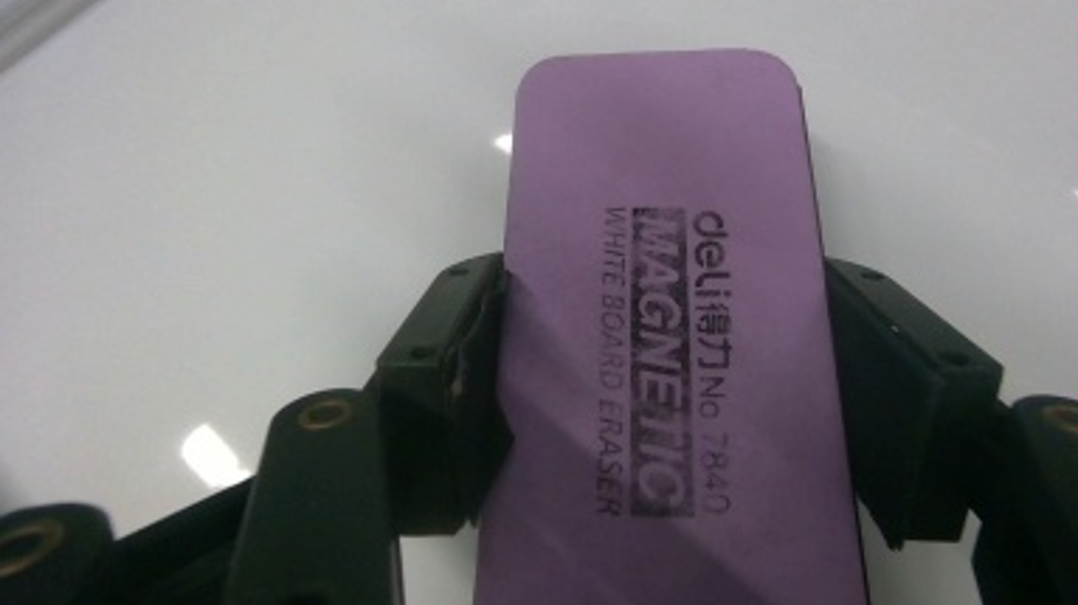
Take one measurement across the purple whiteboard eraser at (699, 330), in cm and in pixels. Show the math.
Physical span ~ 4.4 cm
Endpoints: (505, 330), (828, 330)
Apparent span = 828 - 505 = 323 px
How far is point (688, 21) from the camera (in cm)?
15.0
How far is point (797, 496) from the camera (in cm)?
7.5
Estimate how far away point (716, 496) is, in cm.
7.5
